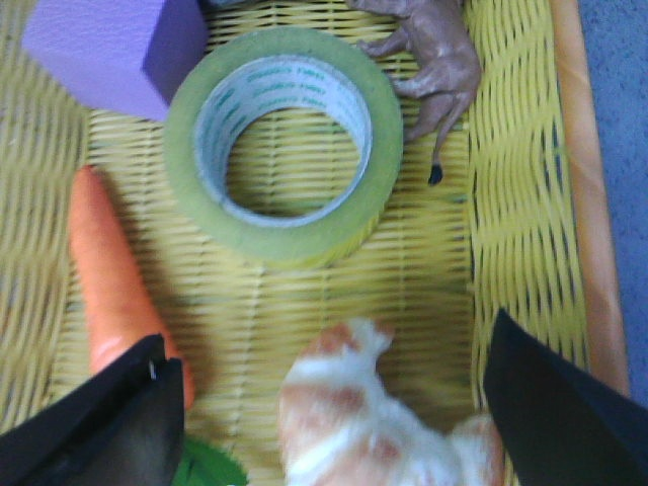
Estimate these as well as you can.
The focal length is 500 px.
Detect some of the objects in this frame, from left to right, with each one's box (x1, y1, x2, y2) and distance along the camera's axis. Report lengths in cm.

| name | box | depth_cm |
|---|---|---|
| yellow woven basket | [0, 0, 617, 486] | 24.5 |
| purple block | [22, 0, 208, 120] | 23.0 |
| orange toy carrot | [69, 165, 194, 409] | 22.9 |
| green tape roll | [164, 27, 403, 268] | 24.5 |
| orange and white toy | [278, 319, 503, 486] | 19.9 |
| brown toy animal | [345, 0, 482, 185] | 26.2 |

